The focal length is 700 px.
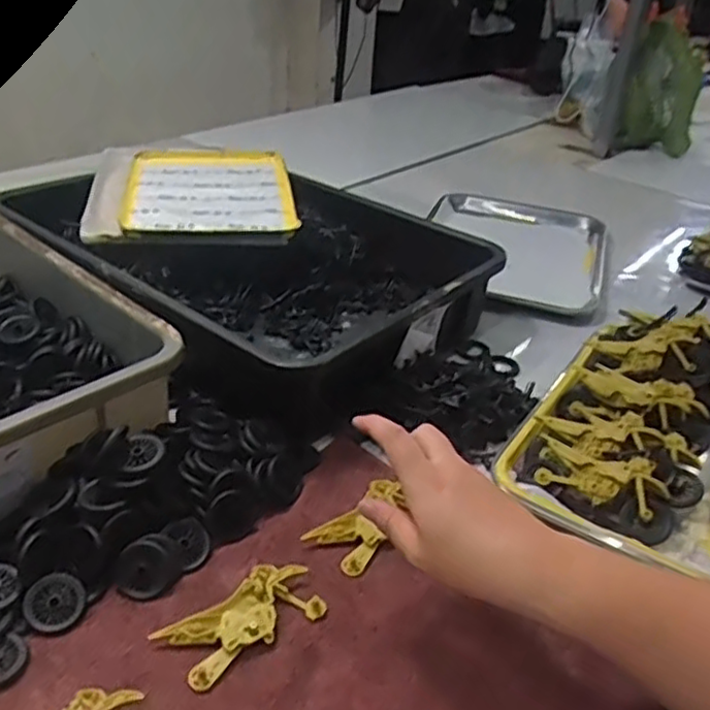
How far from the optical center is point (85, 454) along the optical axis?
519 millimetres

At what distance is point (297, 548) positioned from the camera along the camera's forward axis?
0.522 metres

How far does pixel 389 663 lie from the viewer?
1.478 ft

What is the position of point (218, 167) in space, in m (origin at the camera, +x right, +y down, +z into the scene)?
(-0.187, -0.256, 0.957)

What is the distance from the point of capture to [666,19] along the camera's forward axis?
1.545m

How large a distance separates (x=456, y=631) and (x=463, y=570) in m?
0.099

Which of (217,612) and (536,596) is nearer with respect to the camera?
(536,596)

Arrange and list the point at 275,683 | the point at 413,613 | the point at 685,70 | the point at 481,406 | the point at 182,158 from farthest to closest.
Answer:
the point at 685,70
the point at 182,158
the point at 481,406
the point at 413,613
the point at 275,683

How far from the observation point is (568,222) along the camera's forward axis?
110.7cm

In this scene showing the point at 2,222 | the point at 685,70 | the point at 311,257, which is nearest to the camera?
the point at 2,222

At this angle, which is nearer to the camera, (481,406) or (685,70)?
(481,406)

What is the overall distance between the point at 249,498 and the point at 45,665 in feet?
0.571

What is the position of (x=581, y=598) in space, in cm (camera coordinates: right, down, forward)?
(12.1, 13.0, 37.8)

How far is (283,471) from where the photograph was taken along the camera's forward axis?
22.18 inches

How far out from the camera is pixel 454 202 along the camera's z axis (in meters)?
1.160

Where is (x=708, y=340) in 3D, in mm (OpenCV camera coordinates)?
(371, -16, 738)

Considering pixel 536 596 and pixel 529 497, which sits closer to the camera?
pixel 536 596

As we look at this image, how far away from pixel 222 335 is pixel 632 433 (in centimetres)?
35.9

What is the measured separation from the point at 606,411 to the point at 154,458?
405 mm

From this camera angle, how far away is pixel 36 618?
0.452 metres

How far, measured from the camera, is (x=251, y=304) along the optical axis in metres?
0.820

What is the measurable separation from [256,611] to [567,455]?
11.42 inches

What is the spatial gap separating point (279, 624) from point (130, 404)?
239 millimetres
